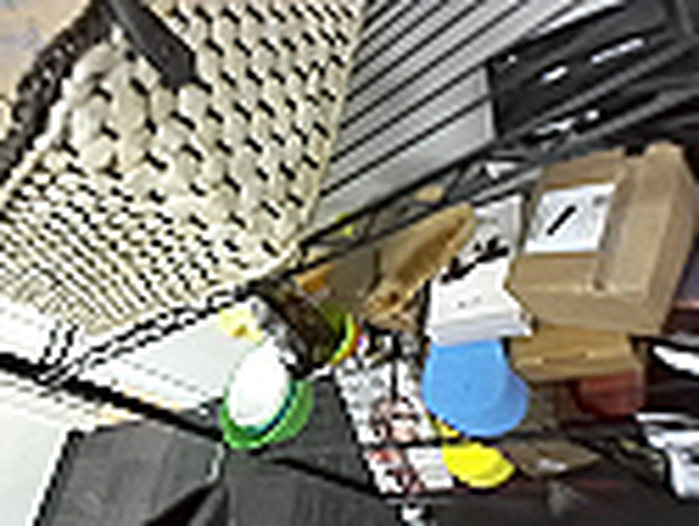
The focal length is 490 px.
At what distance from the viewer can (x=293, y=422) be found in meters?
0.797

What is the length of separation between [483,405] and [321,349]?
0.998ft

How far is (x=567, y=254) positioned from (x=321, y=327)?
16.39 inches

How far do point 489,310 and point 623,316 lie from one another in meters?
0.138

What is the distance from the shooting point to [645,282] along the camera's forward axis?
48.3 centimetres

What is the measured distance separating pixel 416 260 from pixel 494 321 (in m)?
0.131

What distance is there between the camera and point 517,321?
0.579 metres

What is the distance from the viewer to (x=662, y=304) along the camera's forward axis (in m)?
0.489

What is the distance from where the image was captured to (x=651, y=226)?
506 millimetres

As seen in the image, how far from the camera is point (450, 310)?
24.89 inches

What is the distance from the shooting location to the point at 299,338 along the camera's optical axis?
76.0 cm

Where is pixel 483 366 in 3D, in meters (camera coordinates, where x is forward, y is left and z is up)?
(0.601, -0.161, -0.125)

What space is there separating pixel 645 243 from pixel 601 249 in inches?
1.87

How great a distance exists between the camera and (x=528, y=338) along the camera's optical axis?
606 millimetres

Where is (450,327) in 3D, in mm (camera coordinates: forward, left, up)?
(625, -125, -81)

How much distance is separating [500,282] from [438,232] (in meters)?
0.106

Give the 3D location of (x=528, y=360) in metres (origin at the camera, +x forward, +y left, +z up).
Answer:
(0.589, -0.208, -0.115)

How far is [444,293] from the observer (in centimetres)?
65.4
